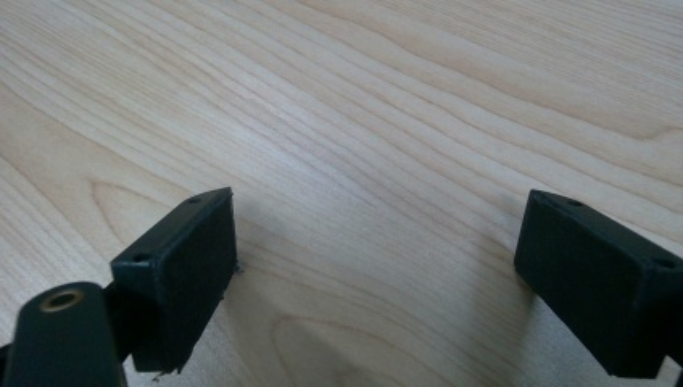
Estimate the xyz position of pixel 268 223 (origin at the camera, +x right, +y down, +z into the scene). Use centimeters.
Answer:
(-2.2, 0.9, 10.8)

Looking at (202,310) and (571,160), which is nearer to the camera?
(202,310)

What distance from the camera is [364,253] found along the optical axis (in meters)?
0.10

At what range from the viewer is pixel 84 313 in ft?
0.17

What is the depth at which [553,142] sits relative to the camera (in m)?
0.12

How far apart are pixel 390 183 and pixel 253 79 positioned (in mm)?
68

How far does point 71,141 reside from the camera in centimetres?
12.2

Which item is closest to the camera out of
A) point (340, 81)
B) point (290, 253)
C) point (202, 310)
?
point (202, 310)

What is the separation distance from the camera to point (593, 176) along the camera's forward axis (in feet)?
0.37

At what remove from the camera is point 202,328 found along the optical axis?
0.242 ft

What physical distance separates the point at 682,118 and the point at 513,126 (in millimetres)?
61

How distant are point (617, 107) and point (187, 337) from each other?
15.6cm

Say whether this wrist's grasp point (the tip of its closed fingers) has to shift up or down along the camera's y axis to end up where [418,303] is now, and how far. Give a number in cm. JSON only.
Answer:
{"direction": "down", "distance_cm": 2.4}

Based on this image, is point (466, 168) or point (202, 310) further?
point (466, 168)

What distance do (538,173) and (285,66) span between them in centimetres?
10.0

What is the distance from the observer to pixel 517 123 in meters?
0.12

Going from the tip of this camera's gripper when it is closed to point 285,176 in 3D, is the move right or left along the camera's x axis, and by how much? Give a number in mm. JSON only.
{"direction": "left", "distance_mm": 27}

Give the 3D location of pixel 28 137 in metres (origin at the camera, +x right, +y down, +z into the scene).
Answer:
(-0.111, -0.020, 0.123)

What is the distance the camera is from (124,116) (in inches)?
5.01

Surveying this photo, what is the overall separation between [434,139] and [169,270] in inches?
3.63

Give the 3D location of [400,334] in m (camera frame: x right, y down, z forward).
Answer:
(0.016, 0.037, 0.092)

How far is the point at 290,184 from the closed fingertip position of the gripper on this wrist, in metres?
0.03

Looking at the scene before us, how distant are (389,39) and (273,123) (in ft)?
0.20

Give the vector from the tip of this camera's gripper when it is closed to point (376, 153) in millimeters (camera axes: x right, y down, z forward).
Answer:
(3, -20, 6)

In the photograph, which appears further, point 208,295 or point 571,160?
point 571,160

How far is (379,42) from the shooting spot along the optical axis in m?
0.14

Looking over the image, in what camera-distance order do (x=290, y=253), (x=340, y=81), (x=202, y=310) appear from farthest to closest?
(x=340, y=81) > (x=290, y=253) > (x=202, y=310)
